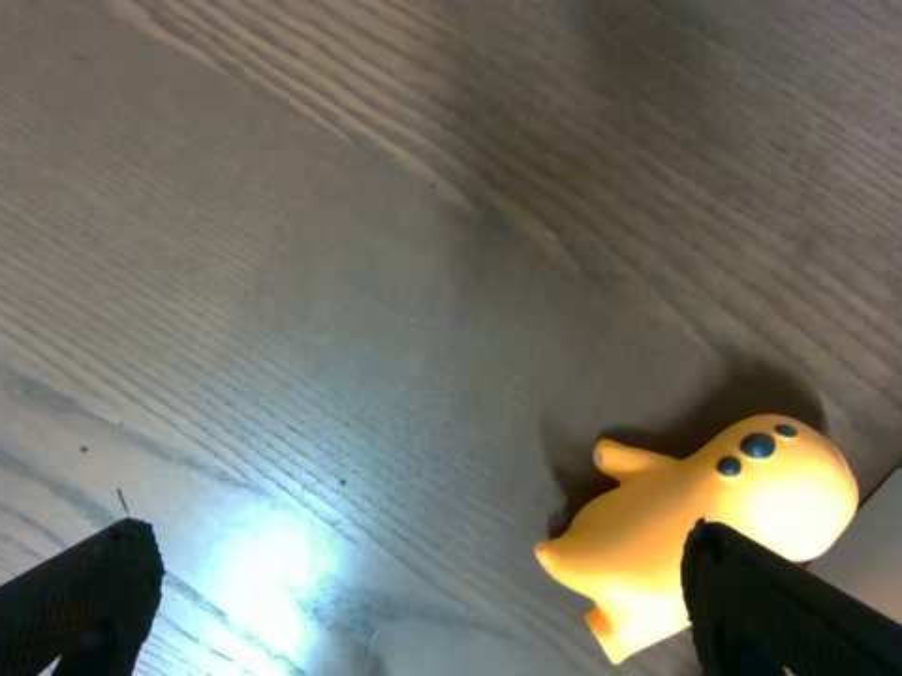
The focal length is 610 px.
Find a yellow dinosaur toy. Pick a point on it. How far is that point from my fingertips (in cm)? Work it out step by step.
Where the fingertips would meet: pixel (407, 554), depth ≈ 9.5 cm
Yellow dinosaur toy: pixel (767, 481), depth ≈ 25.7 cm
Forward = object depth − fingertip depth = 25.7 − 9.5 = 16.2 cm
Right of the fingertips ≈ 15.1 cm
Down from the fingertips ≈ 2.7 cm
Total distance = √(forward² + right² + down²) = √(16.2² + 15.1² + 2.7²) = 22.3 cm
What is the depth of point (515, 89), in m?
0.318
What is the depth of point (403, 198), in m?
0.319
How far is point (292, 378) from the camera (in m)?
0.319
